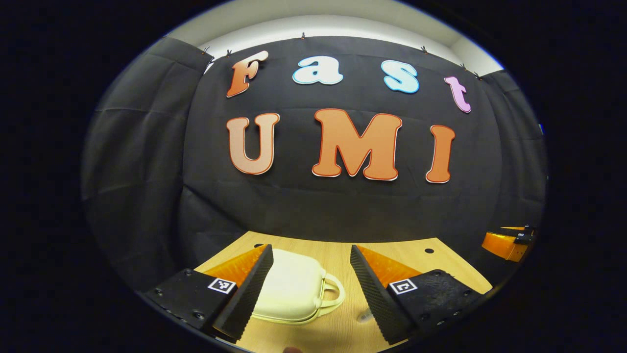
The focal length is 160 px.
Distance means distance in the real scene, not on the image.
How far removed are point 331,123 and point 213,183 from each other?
713 millimetres

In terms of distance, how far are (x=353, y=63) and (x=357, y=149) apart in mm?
483

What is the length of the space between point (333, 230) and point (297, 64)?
95.8 centimetres

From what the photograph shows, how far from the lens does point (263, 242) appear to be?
72.1cm

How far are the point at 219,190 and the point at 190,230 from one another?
1.294 feet

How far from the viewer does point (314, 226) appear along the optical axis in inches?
29.48

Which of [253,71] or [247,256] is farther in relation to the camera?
[253,71]

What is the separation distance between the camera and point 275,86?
61.1 centimetres

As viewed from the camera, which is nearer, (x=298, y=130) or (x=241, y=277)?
(x=241, y=277)

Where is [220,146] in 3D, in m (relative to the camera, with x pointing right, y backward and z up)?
(-0.494, -0.717, 0.196)

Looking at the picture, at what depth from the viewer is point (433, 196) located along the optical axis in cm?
55.9

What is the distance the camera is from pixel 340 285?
355 millimetres

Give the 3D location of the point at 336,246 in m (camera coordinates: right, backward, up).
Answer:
(0.121, -0.730, -0.394)

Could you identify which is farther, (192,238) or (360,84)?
(192,238)

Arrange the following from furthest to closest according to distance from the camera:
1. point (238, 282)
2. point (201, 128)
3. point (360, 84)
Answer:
point (201, 128) > point (360, 84) > point (238, 282)

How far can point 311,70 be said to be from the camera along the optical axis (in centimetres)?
56.7

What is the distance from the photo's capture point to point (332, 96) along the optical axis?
0.580 meters

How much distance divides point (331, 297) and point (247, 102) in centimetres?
97.9

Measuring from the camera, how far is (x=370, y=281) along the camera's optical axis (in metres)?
0.082

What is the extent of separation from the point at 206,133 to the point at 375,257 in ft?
3.189

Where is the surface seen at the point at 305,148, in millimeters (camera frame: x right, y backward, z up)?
(-31, -652, 146)

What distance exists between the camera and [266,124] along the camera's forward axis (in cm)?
65.0

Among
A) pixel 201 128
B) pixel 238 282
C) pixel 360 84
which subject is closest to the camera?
pixel 238 282
